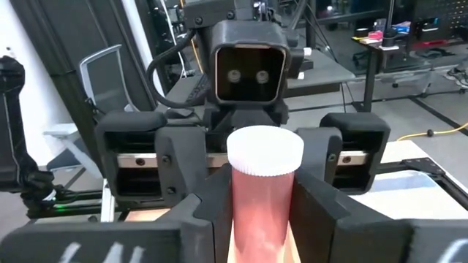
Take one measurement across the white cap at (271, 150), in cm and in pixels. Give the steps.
True span ≈ 2.7 cm
Edges: (227, 150), (303, 150)
Span in the image = 303 - 227 = 76 px
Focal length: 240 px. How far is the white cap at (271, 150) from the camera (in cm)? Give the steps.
Distance from the camera = focal length * true span / span in the image = 240 * 2.7 / 76 = 8.5 cm
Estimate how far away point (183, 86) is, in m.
1.16
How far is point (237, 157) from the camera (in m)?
0.08
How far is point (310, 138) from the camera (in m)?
0.14
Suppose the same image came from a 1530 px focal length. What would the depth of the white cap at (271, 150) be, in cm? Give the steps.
Distance from the camera = focal length * true span / span in the image = 1530 * 2.7 / 76 = 54.4 cm
